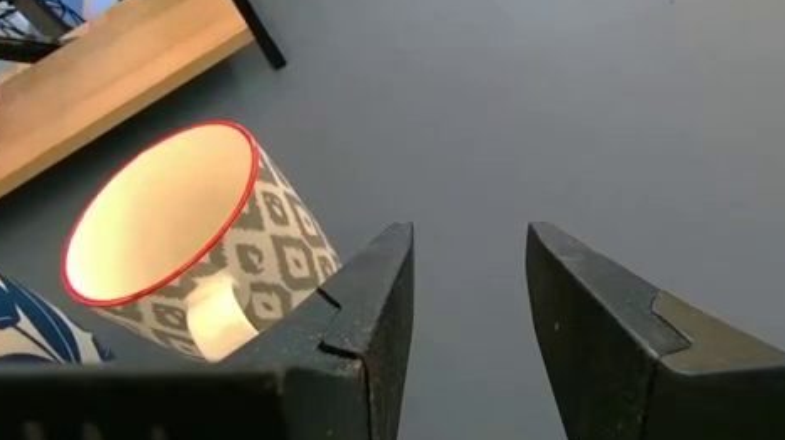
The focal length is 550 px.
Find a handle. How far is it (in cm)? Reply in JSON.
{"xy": [222, 330], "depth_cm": 17.6}
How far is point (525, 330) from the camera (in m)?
0.239
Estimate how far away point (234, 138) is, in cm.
21.5
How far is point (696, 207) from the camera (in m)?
0.251
